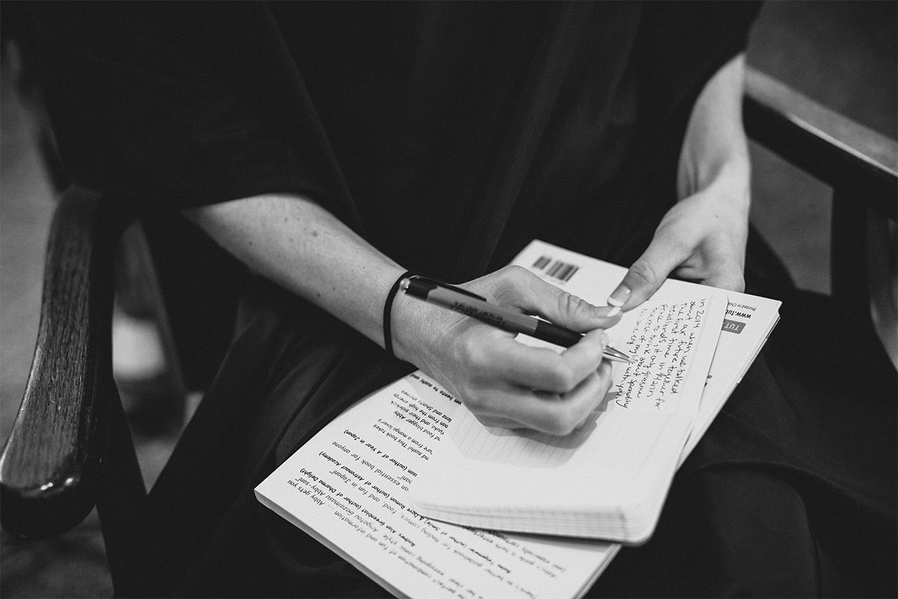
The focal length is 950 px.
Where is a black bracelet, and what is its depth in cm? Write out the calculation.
Pixel: (389, 311)
Edges: (387, 352), (403, 272)
Span in pixels = √((403 − 387)² + (352 − 272)²) = 82 px
True span ≈ 5.0 cm
Depth = focal length × true span / span in pixels = 950 × 5.0 / 82 = 57.9 cm
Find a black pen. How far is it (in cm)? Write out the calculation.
Pixel: (495, 314)
Edges: (399, 283), (628, 360)
Span in pixels = √((628 − 399)² + (360 − 283)²) = 242 px
True span ≈ 12.9 cm
Depth = focal length × true span / span in pixels = 950 × 12.9 / 242 = 50.6 cm
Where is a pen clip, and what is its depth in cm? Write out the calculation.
Pixel: (444, 287)
Edges: (409, 277), (486, 299)
Span in pixels = √((486 − 409)² + (299 − 277)²) = 80 px
True span ≈ 4.4 cm
Depth = focal length × true span / span in pixels = 950 × 4.4 / 80 = 52.2 cm
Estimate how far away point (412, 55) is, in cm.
63.3
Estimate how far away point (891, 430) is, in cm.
61.7
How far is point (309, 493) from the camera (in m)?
0.520
